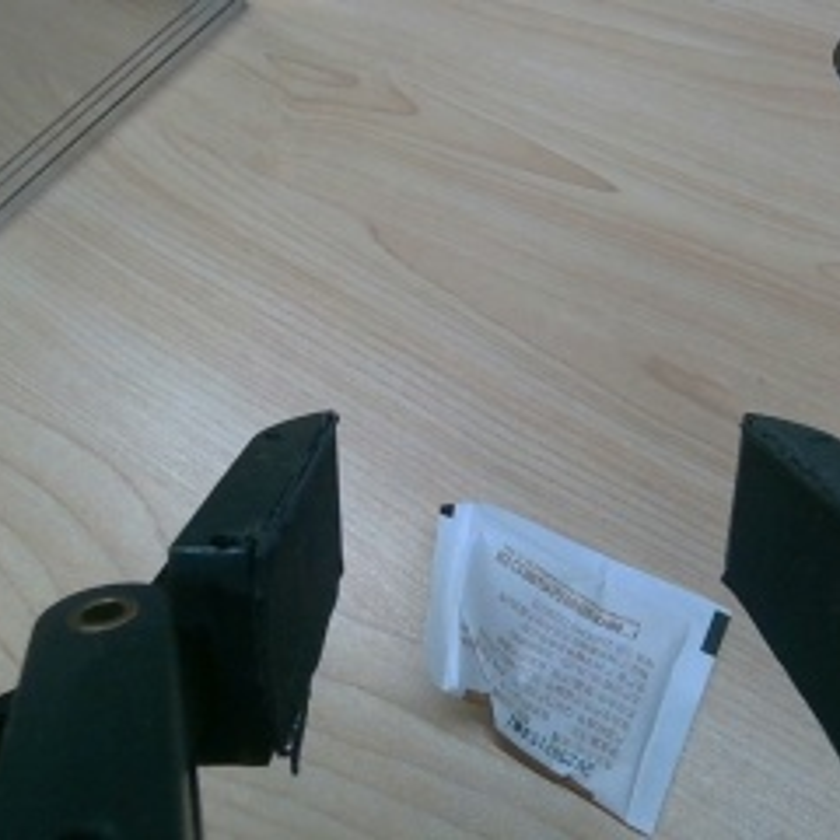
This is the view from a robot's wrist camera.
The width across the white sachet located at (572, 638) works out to 6 centimeters.
